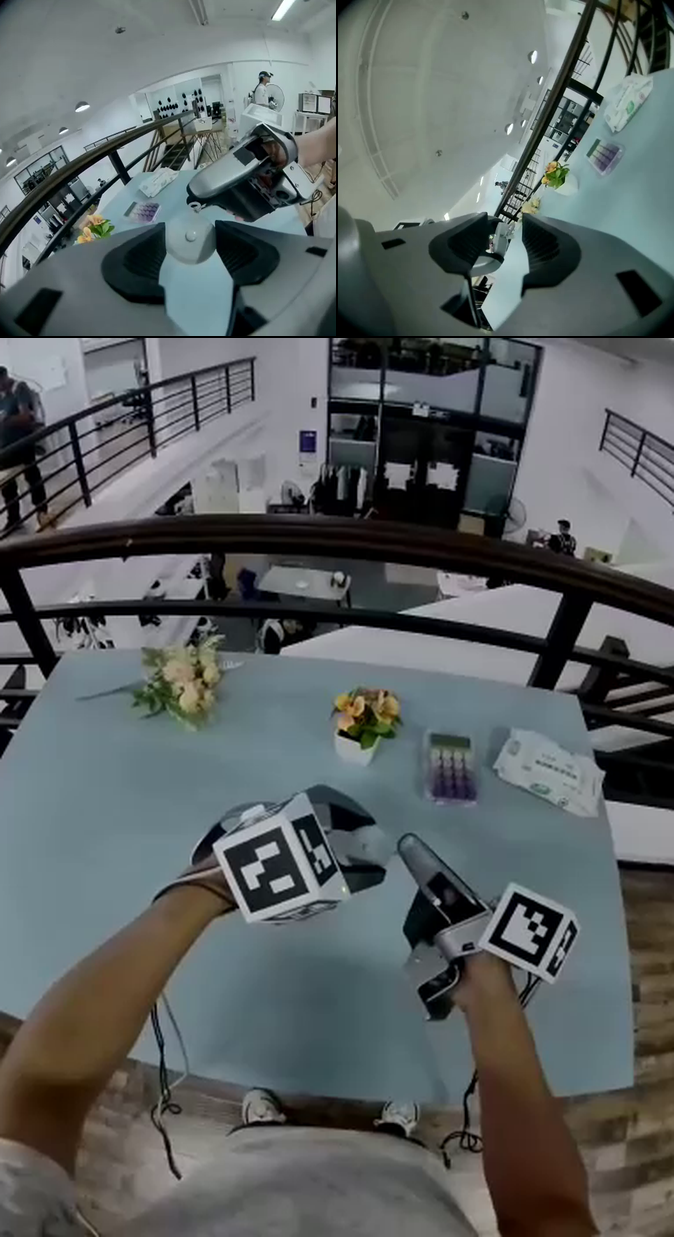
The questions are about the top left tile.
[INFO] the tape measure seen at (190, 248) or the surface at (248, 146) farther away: The surface at (248, 146).
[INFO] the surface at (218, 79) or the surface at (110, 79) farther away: The surface at (218, 79).
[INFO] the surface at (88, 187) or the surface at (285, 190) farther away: The surface at (88, 187).
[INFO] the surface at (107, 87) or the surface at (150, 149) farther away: The surface at (107, 87).
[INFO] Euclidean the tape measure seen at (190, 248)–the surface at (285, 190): 0.12 m.
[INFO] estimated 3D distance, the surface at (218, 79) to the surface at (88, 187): 7.95 m.
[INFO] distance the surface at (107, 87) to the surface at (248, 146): 4.70 m.
